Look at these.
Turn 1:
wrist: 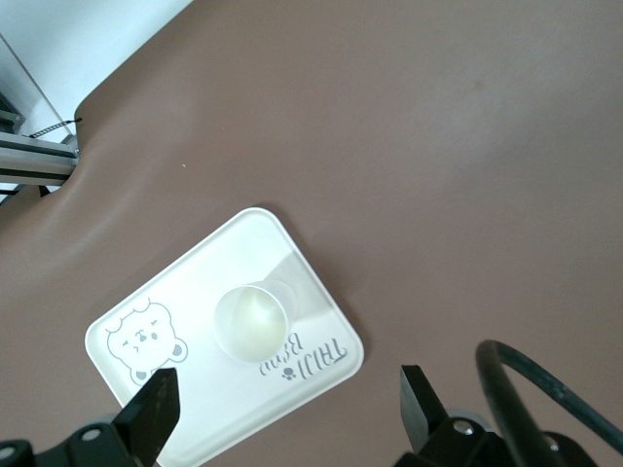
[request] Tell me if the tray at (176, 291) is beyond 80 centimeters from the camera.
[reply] no
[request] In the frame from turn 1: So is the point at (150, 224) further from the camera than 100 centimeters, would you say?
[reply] no
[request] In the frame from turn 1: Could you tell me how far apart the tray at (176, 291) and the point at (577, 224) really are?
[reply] 44.6 centimeters
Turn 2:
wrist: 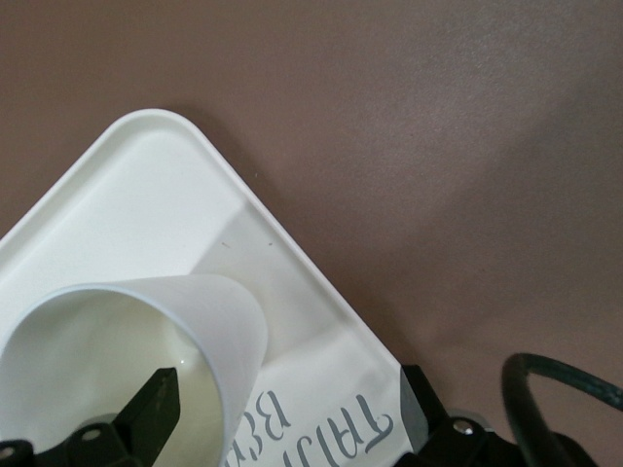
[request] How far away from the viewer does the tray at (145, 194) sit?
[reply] 19.2 centimeters
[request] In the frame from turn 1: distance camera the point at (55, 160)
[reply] 43.9 centimeters
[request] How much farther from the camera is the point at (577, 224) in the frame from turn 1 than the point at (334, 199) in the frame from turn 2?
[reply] 18.9 centimeters
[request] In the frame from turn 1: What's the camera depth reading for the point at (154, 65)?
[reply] 44.3 centimeters
